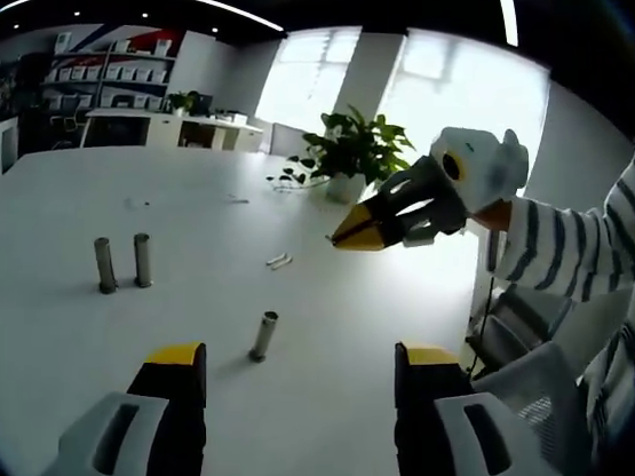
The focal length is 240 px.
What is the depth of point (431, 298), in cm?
45.1
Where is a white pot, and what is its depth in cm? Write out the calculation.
Pixel: (343, 189)
Edge pixels: (327, 188), (363, 188)
Size in the image = 363 - 327 = 36 px
Real size ≈ 13.2 cm
Depth = focal length × real size / size in the image = 240 × 13.2 / 36 = 88.0 cm
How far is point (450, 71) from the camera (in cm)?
166.2
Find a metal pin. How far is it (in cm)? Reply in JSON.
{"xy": [108, 280], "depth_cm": 21.3}
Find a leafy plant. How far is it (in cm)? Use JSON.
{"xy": [356, 145], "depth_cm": 77.8}
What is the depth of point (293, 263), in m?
0.412
